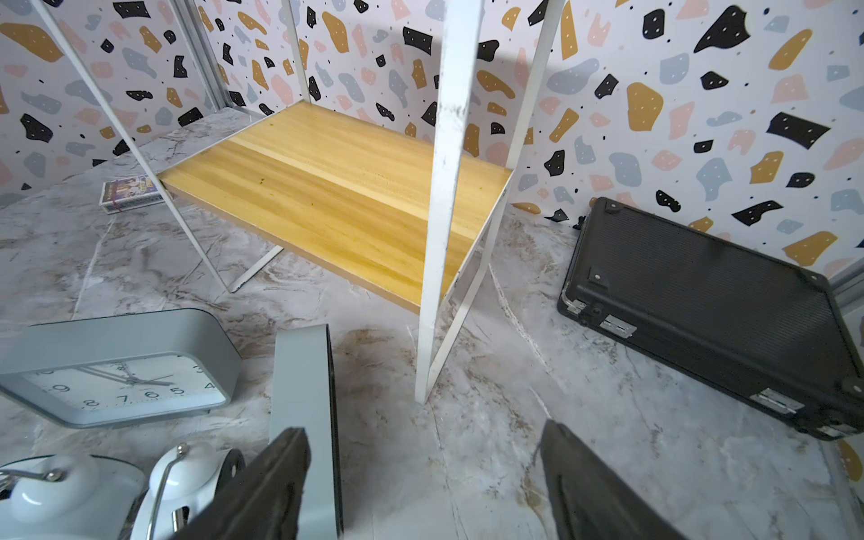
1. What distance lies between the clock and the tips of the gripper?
0.381 metres
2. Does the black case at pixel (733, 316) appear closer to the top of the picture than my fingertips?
yes
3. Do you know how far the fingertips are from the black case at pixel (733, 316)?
0.437 metres
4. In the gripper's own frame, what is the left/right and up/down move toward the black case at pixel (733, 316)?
0.354 metres to the right, 0.114 metres down
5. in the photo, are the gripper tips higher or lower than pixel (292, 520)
higher
